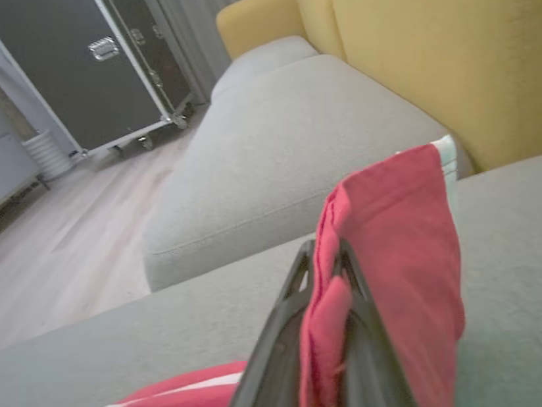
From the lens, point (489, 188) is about 293 mm away.
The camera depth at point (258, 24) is 2409 mm.
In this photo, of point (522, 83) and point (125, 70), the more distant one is point (125, 70).
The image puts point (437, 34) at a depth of 488 mm.
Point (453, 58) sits 462 mm from the camera.
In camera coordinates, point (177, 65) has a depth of 3143 mm.
